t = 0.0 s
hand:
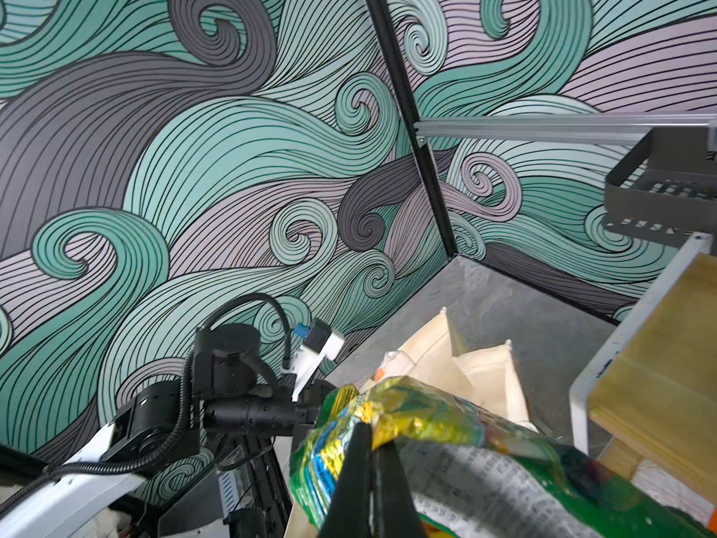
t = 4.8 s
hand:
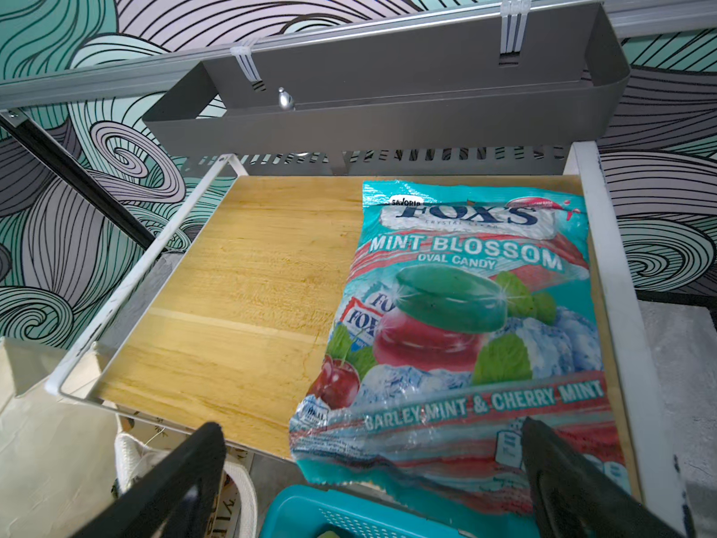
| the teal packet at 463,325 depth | 127 millimeters |
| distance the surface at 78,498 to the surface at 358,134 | 486 millimeters |
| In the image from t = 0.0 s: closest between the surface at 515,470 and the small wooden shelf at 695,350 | The surface at 515,470 |
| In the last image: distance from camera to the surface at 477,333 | 125 millimeters |
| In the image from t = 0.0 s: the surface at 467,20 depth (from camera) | 509 millimeters |
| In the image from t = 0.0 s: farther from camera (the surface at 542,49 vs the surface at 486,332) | The surface at 486,332 |
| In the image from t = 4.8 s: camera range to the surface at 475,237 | 153 millimeters |
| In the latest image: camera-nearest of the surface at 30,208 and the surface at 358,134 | The surface at 358,134 |
